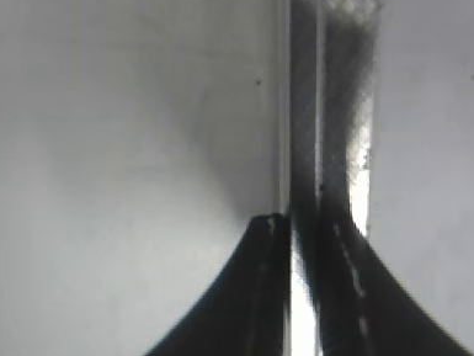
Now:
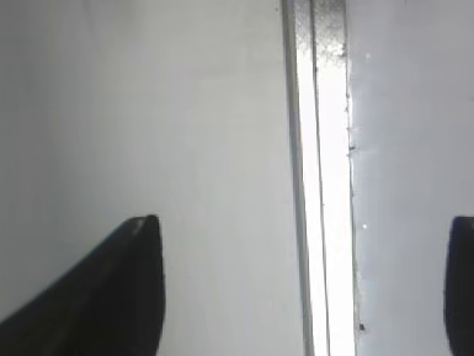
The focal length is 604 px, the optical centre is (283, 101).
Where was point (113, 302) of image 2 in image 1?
on the gripper
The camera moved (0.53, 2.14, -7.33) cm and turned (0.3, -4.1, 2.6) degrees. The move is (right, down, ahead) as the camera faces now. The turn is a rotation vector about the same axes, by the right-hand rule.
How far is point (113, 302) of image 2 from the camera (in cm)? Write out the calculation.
In image 1: it moves with the camera, so can't triangulate
Estimated depth ~ 9.3 cm
